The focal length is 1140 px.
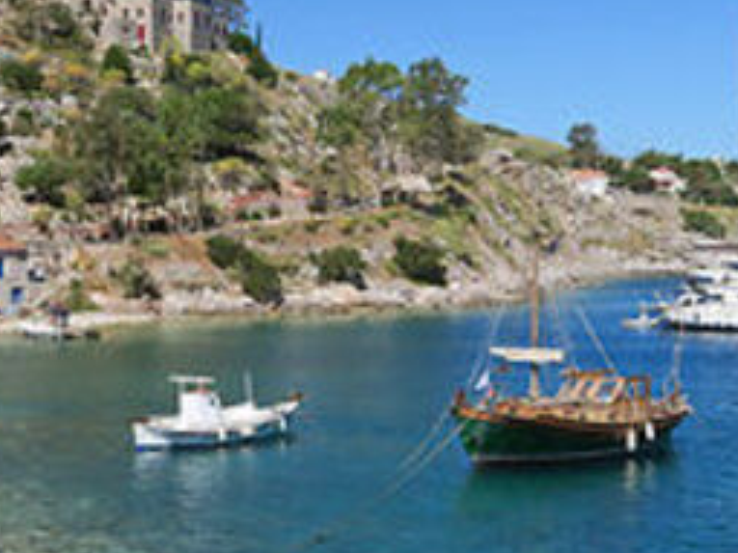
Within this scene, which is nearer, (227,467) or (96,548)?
(96,548)

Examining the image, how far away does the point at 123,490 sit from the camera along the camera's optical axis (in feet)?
135

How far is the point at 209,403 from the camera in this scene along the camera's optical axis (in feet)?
164

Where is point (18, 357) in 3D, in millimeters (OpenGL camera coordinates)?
(-23015, -5347, -75673)

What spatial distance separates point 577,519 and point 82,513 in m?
16.4

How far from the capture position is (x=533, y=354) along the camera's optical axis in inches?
1845

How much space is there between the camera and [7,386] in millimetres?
63764

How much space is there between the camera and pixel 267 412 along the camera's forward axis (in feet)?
169

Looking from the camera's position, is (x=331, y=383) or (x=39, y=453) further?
(x=331, y=383)

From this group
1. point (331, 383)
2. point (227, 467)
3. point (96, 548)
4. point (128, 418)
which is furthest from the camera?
point (331, 383)

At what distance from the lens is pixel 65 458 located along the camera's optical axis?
151 feet

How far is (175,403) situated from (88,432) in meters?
8.13

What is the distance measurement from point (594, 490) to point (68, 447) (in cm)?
2168

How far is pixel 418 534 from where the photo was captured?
36389 millimetres

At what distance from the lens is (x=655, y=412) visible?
4889 cm

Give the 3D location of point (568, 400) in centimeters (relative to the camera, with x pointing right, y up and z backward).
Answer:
(832, -519, -4753)

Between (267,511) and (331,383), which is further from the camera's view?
(331,383)

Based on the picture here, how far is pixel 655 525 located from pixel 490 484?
7.39 metres

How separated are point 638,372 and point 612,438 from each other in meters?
28.9

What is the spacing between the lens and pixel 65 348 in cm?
8008

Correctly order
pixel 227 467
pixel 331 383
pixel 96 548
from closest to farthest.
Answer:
pixel 96 548
pixel 227 467
pixel 331 383

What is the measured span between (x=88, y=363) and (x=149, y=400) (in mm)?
15035

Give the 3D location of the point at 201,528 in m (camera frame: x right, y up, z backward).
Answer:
(-5.31, -7.99, -36.48)
